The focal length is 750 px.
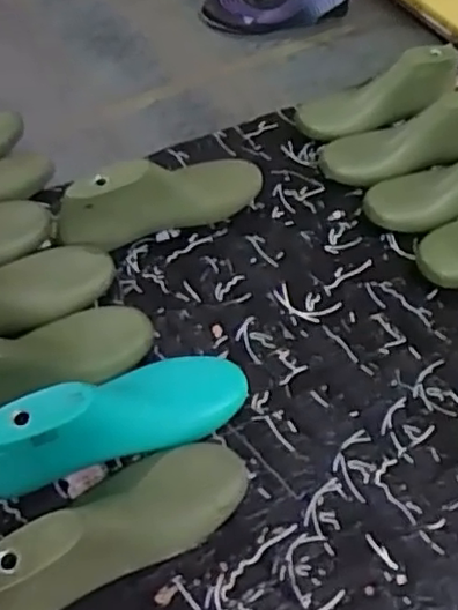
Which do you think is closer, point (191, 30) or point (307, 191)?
point (307, 191)

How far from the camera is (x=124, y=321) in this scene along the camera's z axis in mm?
713

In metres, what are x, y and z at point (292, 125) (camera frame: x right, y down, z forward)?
(0.080, -0.229, 0.932)

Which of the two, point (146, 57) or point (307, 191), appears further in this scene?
point (146, 57)

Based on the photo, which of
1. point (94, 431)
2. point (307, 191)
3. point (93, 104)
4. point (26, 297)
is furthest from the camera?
point (93, 104)

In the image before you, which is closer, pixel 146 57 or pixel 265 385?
pixel 265 385

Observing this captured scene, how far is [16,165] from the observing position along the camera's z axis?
830mm

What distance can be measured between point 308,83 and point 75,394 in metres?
0.66

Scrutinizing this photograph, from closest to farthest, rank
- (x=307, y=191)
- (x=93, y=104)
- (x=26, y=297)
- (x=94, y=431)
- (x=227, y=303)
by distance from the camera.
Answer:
(x=94, y=431), (x=26, y=297), (x=227, y=303), (x=307, y=191), (x=93, y=104)

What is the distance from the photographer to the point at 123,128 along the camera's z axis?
3.365 feet

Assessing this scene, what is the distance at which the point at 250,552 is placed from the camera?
630 millimetres

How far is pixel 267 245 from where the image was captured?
2.721 ft

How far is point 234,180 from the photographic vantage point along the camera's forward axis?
2.723ft

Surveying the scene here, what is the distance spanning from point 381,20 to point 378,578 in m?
0.89

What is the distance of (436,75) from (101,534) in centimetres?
68.1

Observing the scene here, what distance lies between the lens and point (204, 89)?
108.2 centimetres

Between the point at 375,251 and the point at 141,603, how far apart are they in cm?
43.8

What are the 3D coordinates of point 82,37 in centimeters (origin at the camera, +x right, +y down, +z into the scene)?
(-22.4, -41.0, 111.0)

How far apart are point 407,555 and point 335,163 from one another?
44.4 cm

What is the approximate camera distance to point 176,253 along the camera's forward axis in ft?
2.64

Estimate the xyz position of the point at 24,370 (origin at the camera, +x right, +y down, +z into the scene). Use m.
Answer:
(-0.173, 0.055, 0.641)

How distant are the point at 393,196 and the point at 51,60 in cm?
55.7

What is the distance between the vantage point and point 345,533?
0.65m
